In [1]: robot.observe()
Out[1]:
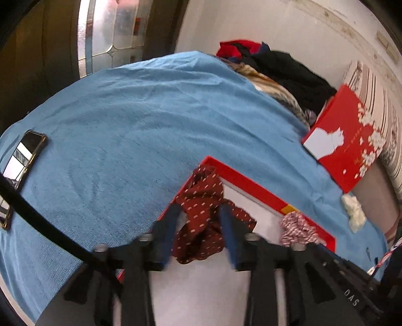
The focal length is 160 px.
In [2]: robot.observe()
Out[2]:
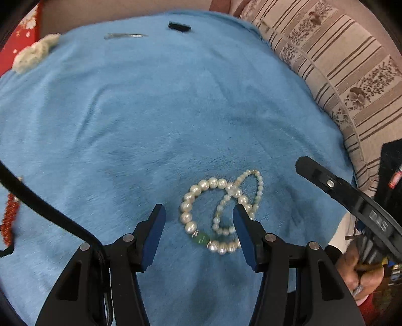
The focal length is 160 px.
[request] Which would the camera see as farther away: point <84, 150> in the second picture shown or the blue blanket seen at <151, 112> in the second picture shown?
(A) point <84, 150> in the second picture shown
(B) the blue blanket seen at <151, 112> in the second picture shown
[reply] B
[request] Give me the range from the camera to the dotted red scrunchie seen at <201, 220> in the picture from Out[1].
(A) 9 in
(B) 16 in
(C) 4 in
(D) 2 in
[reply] C
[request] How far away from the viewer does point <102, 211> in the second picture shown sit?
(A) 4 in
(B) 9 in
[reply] A
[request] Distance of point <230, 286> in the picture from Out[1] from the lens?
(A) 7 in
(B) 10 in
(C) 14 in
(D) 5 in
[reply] D
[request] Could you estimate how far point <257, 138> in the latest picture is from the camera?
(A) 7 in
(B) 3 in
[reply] A
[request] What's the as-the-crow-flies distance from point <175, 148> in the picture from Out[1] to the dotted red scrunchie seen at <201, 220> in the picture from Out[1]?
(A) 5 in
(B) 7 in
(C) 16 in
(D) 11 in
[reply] A
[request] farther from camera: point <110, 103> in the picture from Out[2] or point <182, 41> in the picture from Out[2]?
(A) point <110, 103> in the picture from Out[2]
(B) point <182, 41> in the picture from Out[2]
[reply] B
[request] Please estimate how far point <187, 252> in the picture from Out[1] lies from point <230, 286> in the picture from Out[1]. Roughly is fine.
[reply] 3 in.
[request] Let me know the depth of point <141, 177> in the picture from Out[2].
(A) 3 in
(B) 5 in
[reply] B
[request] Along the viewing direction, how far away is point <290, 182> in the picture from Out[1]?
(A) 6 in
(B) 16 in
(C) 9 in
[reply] C
